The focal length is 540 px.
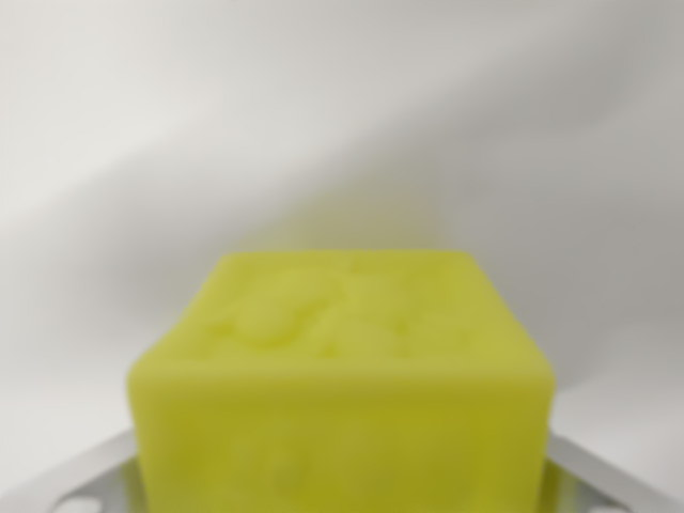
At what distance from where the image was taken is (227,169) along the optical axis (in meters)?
0.124

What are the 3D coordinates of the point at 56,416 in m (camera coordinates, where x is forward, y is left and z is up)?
(0.144, 0.078, -0.042)

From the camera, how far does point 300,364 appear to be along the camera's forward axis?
0.254 feet

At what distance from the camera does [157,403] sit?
0.077 metres

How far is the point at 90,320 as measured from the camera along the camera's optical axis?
0.136m

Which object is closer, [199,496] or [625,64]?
[199,496]

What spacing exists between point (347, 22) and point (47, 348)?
108mm

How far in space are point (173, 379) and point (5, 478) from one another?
110 millimetres

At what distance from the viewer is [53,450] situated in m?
0.147

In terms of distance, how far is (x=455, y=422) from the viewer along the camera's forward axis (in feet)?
0.257

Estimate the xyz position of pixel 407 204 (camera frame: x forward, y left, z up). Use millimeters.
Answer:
(126, -13, 12)

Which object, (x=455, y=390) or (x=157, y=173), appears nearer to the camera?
(x=455, y=390)

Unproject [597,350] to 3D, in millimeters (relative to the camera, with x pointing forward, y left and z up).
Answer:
(137, -62, -23)

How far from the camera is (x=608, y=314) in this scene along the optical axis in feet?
0.440

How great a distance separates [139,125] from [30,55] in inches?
1.04

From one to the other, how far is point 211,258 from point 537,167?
79 millimetres

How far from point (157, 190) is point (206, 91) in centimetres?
2.6

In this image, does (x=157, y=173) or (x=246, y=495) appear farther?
(x=157, y=173)

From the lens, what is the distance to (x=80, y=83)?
0.119m

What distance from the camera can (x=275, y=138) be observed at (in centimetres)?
12.2
